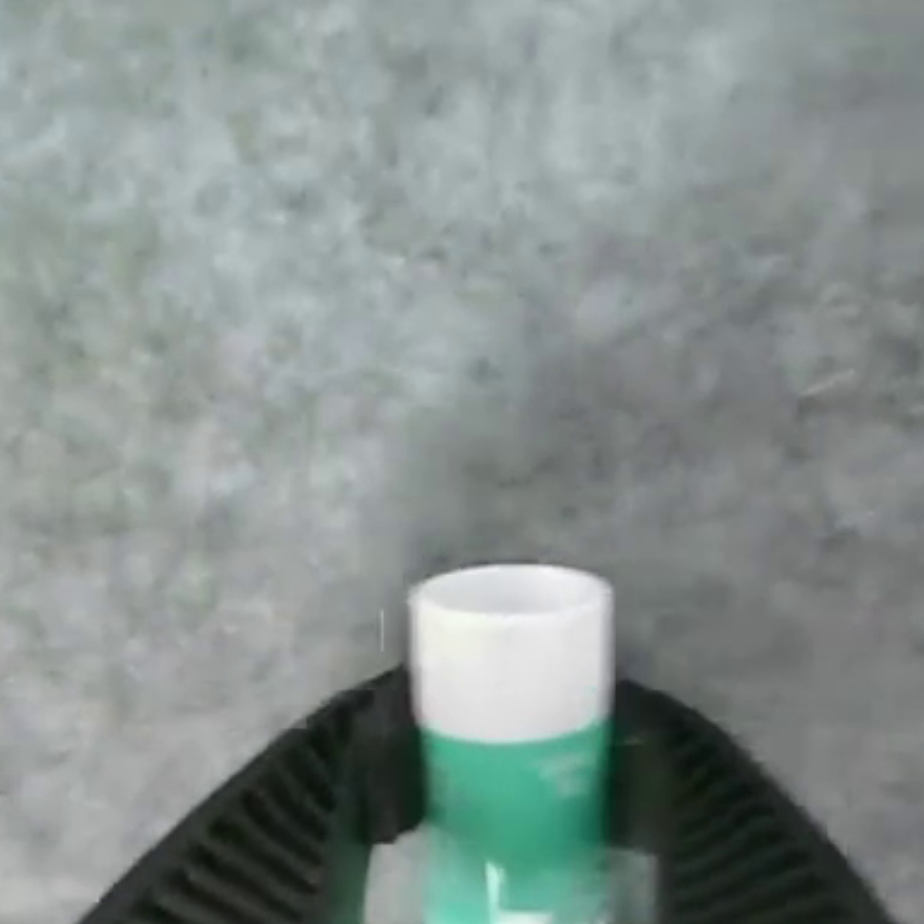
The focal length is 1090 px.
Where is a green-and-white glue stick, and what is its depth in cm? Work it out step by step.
Location: (510, 645)
Endpoints: (430, 839), (604, 839)
Span in the image = 604 − 430 = 174 px
True span ≈ 1.8 cm
Depth = focal length × true span ÷ span in the image = 1090 × 1.8 ÷ 174 = 11.3 cm
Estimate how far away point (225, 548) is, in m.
0.120
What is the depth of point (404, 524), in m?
0.120
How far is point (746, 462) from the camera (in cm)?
11.9
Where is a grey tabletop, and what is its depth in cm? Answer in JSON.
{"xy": [129, 247], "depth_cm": 11.4}
